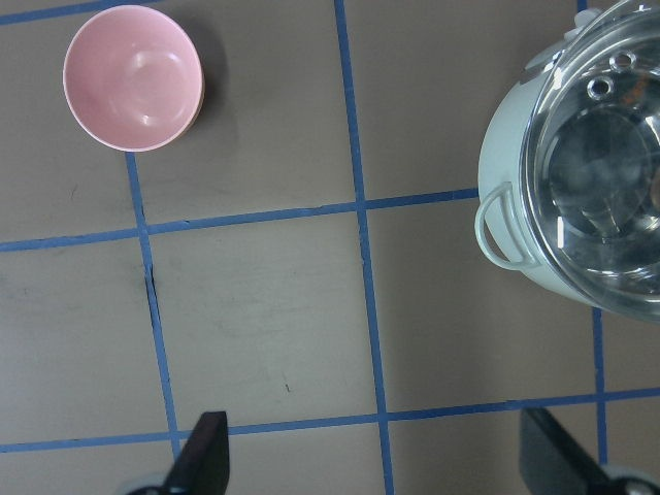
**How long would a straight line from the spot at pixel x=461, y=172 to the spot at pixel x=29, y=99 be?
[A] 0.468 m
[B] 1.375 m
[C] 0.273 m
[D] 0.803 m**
[A] 0.468 m

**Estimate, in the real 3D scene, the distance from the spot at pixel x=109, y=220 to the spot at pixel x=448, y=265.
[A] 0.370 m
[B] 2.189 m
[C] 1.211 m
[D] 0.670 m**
[A] 0.370 m

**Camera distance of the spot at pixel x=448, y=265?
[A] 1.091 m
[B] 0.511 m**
[B] 0.511 m

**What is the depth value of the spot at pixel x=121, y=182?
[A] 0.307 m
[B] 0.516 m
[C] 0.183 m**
[B] 0.516 m

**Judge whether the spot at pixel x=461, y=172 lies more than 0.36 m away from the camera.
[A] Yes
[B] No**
[A] Yes

